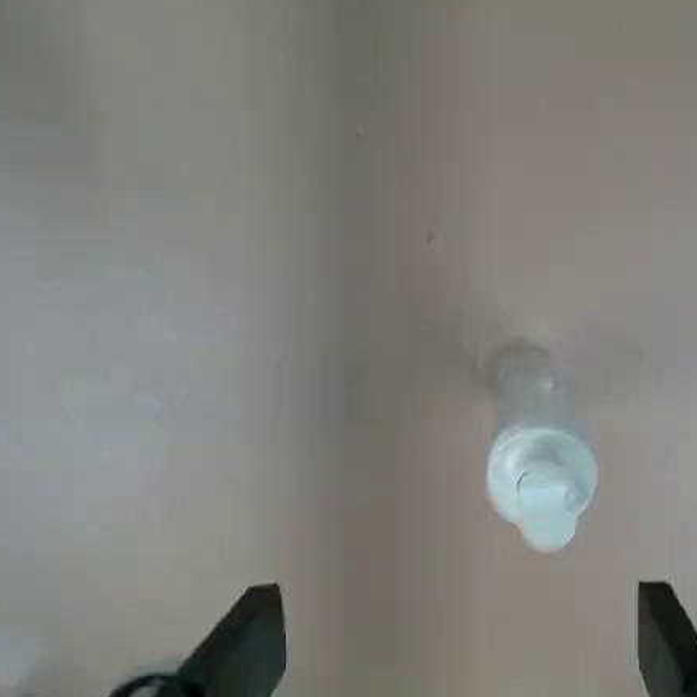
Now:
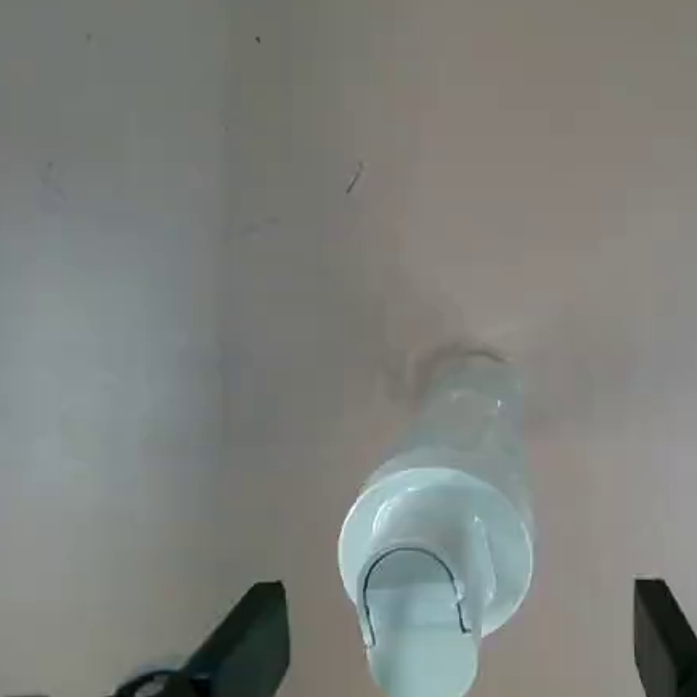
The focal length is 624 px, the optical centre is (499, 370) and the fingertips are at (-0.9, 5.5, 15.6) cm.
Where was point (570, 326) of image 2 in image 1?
[596, 325]
